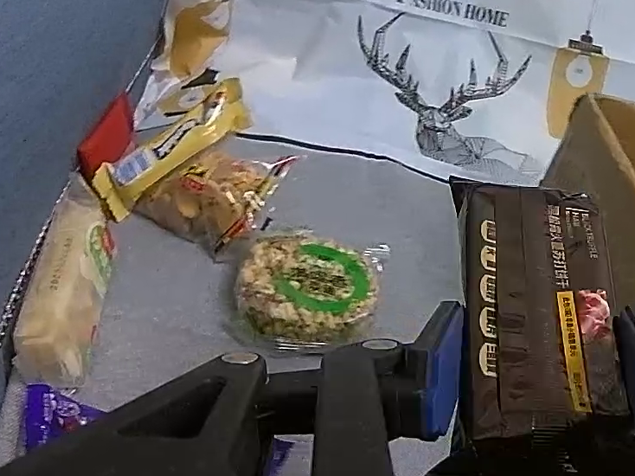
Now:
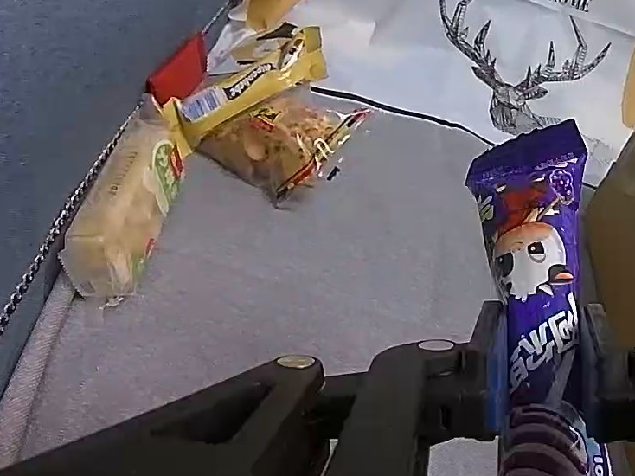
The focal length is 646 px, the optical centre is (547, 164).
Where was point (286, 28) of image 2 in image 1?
[209, 75]
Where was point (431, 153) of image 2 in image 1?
[360, 190]
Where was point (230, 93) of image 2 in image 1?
[159, 153]
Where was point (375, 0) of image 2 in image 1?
[294, 35]
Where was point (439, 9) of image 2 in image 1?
[357, 38]
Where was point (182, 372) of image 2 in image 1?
hidden
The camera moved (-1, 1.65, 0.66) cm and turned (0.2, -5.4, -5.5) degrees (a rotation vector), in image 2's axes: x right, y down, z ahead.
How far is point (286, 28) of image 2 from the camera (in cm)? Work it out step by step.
Same point in image 1: (209, 75)
Lens distortion: too large to triangulate
Estimated depth ≈ 51.8 cm
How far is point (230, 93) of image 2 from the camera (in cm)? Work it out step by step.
Same point in image 1: (159, 153)
Lens distortion: too large to triangulate
Estimated depth ≈ 35.2 cm
